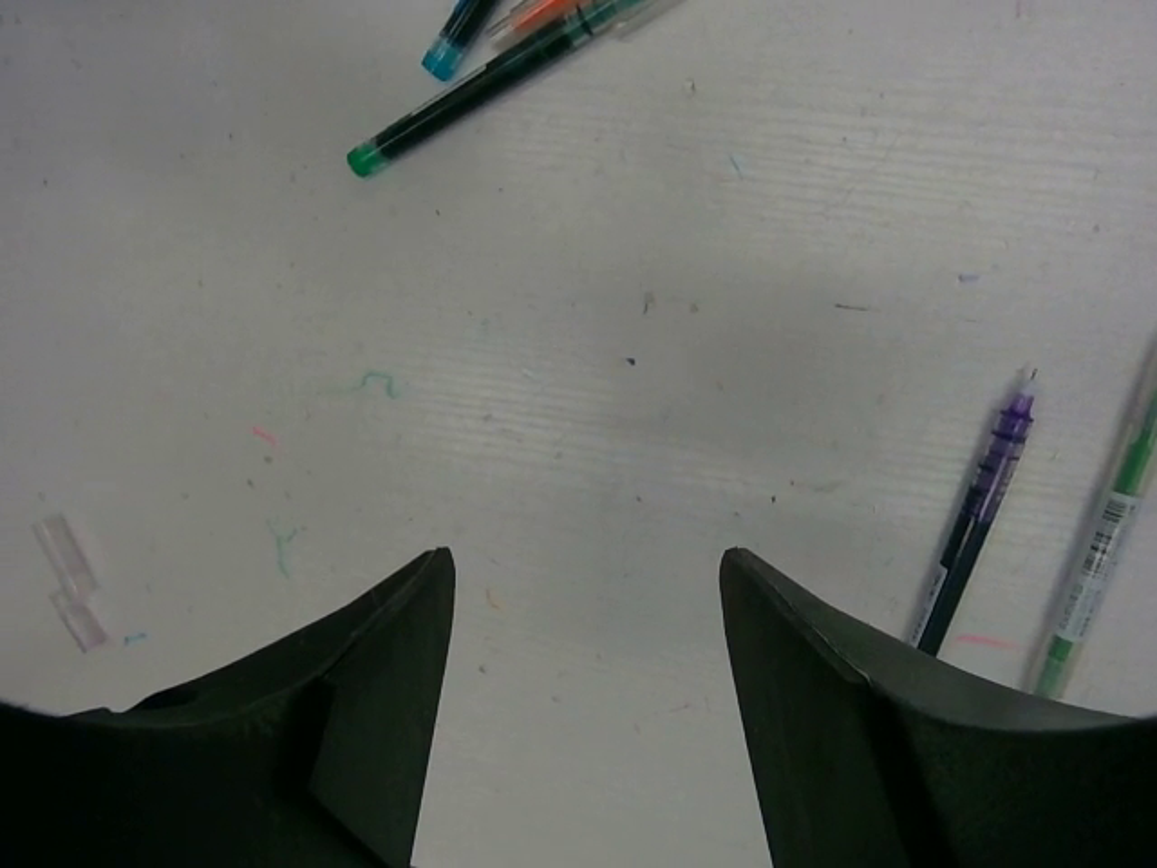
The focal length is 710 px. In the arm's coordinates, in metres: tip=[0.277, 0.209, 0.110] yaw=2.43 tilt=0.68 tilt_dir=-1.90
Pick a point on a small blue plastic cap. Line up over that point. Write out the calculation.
Small blue plastic cap: pixel (443, 55)
Going straight down, the gripper lands at: (673, 428)
Offset right in the picture ~ -0.075 m
Offset up in the picture ~ 0.118 m
Picture right, in the arm's axes = (cos(yaw), sin(yaw)) = (cos(2.43), sin(2.43)) = (-0.757, 0.653)
Picture up, in the arm's axes = (-sin(yaw), cos(yaw)) = (-0.653, -0.757)
Move = offset right * picture right + offset up * picture up = -0.075 * (-0.757, 0.653) + 0.118 * (-0.653, -0.757) = (-0.020, -0.138) m
Goal = tip + move = (0.277, 0.209) + (-0.020, -0.138) = (0.257, 0.071) m
Distance to move = sqrt((-0.020)**2 + (-0.138)**2) = 0.139 m
Lined up before the move (within 0.02 m)? 0.139 >= 0.02, so no
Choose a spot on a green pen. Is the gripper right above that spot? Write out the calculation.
Green pen: pixel (1107, 547)
Going straight down, the gripper lands at: (673, 428)
Offset right in the picture ~ 0.130 m
Offset up in the picture ~ -0.027 m
Picture right, in the arm's axes = (cos(yaw), sin(yaw)) = (cos(2.43), sin(2.43)) = (-0.757, 0.653)
Picture up, in the arm's axes = (-sin(yaw), cos(yaw)) = (-0.653, -0.757)
Move = offset right * picture right + offset up * picture up = 0.130 * (-0.757, 0.653) + (-0.027) * (-0.653, -0.757) = (-0.081, 0.105) m
Goal = tip + move = (0.277, 0.209) + (-0.081, 0.105) = (0.196, 0.314) m
Distance to move = sqrt((-0.081)**2 + 0.105**2) = 0.133 m
Lined up (within 0.02 m)? 0.133 >= 0.02, so no
